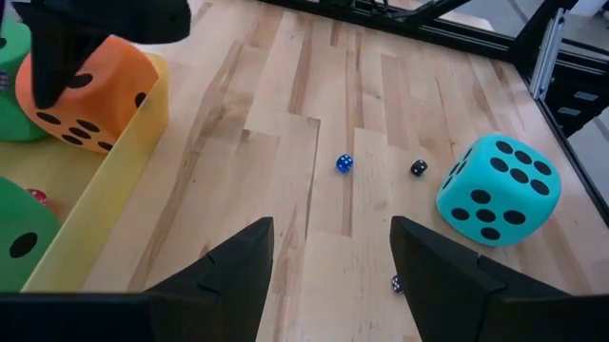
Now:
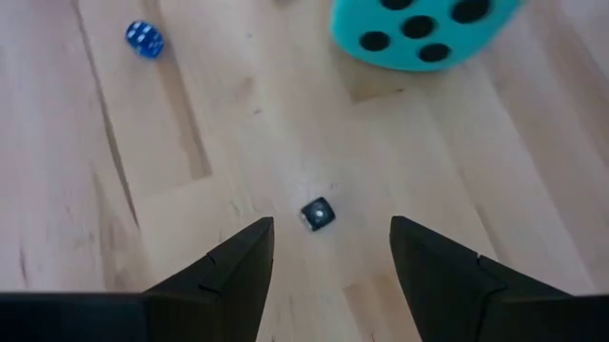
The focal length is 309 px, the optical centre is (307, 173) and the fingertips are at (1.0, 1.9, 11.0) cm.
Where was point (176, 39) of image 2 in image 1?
[356, 170]
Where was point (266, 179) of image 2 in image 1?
[378, 253]
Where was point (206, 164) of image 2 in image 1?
[350, 231]
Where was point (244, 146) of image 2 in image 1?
[372, 232]
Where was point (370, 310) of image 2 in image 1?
out of view
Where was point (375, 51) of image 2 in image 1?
[457, 220]
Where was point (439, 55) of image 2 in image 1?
[492, 236]
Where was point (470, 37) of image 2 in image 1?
[512, 233]
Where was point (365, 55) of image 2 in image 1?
[451, 220]
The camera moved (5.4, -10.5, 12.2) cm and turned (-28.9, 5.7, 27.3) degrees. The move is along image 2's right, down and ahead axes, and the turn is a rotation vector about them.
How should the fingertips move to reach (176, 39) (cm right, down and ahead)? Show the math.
Same point in image 1: (356, 170)
Lens distortion: small
Without the rotation = (356, 170) rotated by (28.9, -5.7, -27.3) degrees = (282, -14)
Disparity in x = 282 - 176 = 106 px
Pixels from centre = 282 - 307 = -25 px
Depth = (focal length * move right - pixels from centre * move ahead) / disparity = (309 * 5.4 - (-25) * 12.2) / 106 = (1668.6 - (-305)) / 106 = 1973.6 / 106 = 18.6 cm
Right of the camera = (x - centre x) * depth / focal length = (176 - 307) * 18.6 / 309 = -7.9 cm
Down from the camera = (y - centre y) * depth / focal length = (39 - 173) * 18.6 / 309 = -8.1 cm
From the fingertips = (right, down, depth) - fingertips = (-7.9, -8.1, 18.6) - (1.0, 1.9, 11.0) = (-8.9, -10.0, 7.6) cm
Between the fingers? no
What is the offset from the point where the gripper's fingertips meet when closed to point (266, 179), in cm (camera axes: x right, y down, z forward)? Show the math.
Same point in image 1: (378, 253)
Lens distortion: small
Without the rotation = (378, 253) rotated by (28.9, -5.7, -27.3) degrees = (339, 65)
Disparity in y = 65 - 179 = -114 px
Pixels from centre = 65 - 173 = -108 px
Depth = (focal length * move down - pixels from centre * move ahead) / disparity = (309 * (-10.5) - (-108) * 12.2) / (-114) = (-3244.5 - (-1317.6)) / (-114) = -1926.9 / (-114) = 16.9 cm
Right of the camera = (x - centre x) * depth / focal length = (266 - 307) * 16.9 / 309 = -2.2 cm
Down from the camera = (y - centre y) * depth / focal length = (179 - 173) * 16.9 / 309 = 0.3 cm
From the fingertips = (right, down, depth) - fingertips = (-2.2, 0.3, 16.9) - (1.0, 1.9, 11.0) = (-3.2, -1.6, 5.9) cm
Between the fingers? no
